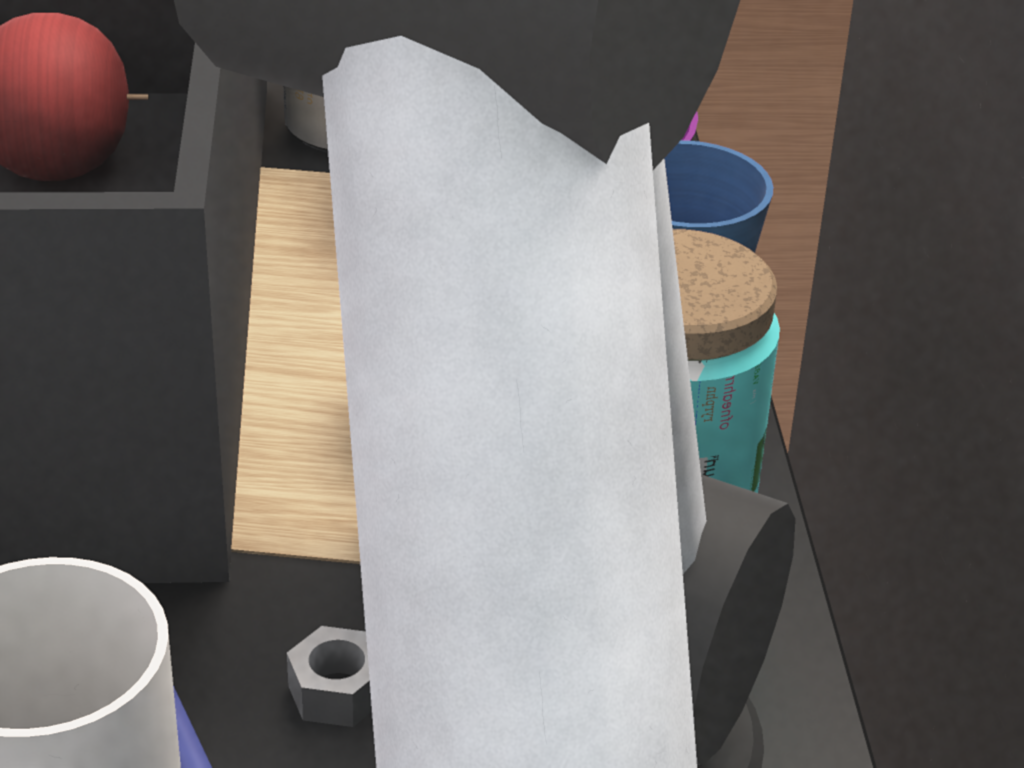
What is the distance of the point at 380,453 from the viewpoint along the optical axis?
39.7cm

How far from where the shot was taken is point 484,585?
0.387 m

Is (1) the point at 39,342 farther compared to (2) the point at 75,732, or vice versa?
(1) the point at 39,342

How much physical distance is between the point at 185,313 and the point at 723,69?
2383mm

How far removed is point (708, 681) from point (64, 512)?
0.279 m

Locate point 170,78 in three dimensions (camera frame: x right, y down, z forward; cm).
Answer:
(-18.3, -16.4, 109.2)

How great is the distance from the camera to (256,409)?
87.7cm

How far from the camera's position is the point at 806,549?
32.17 inches

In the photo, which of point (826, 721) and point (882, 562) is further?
point (882, 562)

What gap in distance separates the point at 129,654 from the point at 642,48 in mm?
342

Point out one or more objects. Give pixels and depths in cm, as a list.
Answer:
- nut (326, 692): 72.2 cm

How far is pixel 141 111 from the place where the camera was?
1.080 m

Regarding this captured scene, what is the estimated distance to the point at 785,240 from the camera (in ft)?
8.664

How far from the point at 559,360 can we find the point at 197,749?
363mm

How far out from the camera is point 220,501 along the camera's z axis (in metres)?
0.767

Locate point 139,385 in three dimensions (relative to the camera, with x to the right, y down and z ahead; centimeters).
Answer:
(-13.4, 0.1, 73.2)

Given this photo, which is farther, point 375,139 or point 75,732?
point 75,732

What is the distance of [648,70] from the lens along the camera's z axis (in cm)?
39.8
